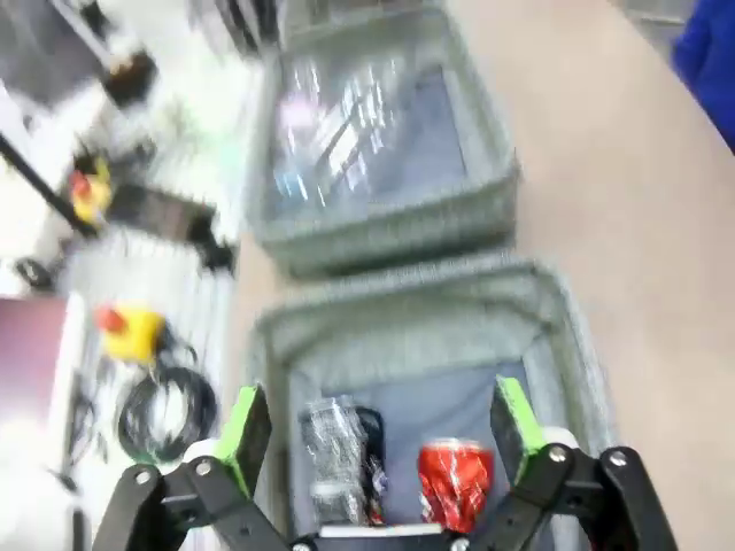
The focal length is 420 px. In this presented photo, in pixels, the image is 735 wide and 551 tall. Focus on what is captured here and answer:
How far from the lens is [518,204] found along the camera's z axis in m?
0.377

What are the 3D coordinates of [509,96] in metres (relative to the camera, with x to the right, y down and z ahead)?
(0.170, -0.226, 0.450)

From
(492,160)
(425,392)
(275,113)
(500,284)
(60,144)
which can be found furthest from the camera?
(60,144)

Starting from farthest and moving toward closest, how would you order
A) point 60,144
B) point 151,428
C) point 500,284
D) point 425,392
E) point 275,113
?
point 60,144, point 151,428, point 275,113, point 425,392, point 500,284

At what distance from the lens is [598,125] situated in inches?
15.75

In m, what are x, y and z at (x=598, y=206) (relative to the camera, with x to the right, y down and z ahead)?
(0.222, -0.075, 0.355)

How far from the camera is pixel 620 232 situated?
337 mm

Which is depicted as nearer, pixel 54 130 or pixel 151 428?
pixel 151 428

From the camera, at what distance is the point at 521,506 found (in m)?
0.075

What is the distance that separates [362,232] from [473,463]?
0.599 ft

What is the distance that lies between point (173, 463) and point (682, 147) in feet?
2.353

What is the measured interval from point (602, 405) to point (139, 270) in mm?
700

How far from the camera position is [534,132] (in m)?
0.415

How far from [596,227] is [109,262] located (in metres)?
0.776

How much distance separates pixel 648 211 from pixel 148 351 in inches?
24.98

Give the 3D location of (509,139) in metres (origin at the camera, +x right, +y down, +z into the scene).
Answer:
(0.103, -0.106, 0.281)

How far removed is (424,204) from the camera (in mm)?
286

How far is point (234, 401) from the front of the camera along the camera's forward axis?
13.70 inches

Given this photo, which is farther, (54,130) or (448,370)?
(54,130)

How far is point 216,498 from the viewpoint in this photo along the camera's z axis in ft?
0.271

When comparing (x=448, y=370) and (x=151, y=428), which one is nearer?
(x=448, y=370)

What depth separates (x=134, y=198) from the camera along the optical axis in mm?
510
